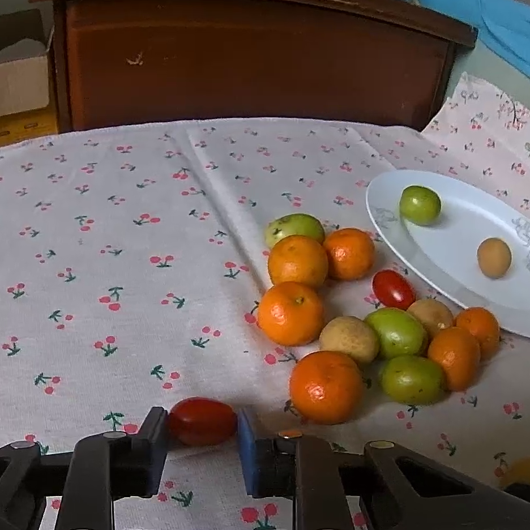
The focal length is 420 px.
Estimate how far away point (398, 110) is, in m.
0.433
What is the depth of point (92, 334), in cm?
20.3
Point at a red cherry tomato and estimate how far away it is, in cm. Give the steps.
Location: (200, 418)
Endpoints: (202, 397), (202, 446)
Span in the image = 446 - 397 = 49 px
Actual span: about 1.9 cm
Distance from the camera = focal length * actual span / span in the image = 420 * 1.9 / 49 = 16.3 cm
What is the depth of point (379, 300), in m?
0.232
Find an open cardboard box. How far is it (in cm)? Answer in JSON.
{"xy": [2, 94], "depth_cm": 41.8}
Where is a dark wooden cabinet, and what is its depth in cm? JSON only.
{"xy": [251, 60], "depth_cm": 35.9}
